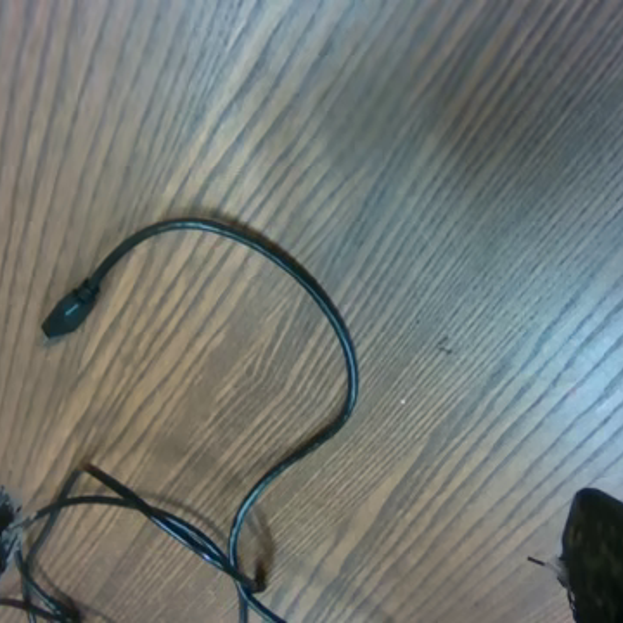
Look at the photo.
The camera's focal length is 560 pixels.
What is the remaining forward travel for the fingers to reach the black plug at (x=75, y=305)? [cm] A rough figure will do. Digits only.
18
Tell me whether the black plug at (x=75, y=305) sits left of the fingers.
Yep
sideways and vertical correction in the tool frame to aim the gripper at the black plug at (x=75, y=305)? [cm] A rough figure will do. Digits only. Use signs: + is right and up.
(-11, -4)
